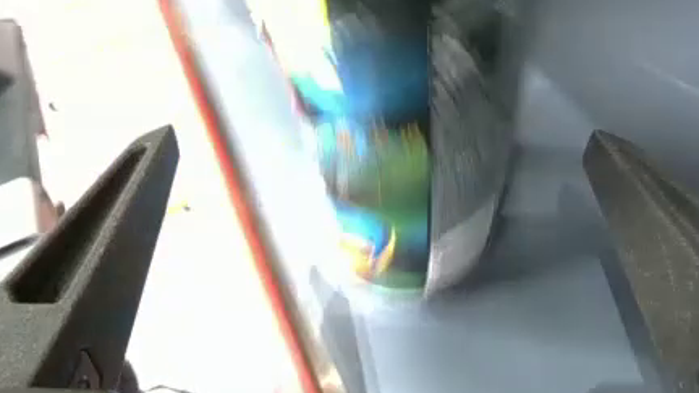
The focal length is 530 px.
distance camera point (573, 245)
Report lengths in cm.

roughly 19.4 cm

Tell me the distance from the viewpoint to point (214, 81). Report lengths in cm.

roughly 23.6 cm

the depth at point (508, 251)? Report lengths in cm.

roughly 19.6 cm

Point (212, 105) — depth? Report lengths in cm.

roughly 22.9 cm

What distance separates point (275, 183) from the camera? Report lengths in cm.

roughly 21.0 cm

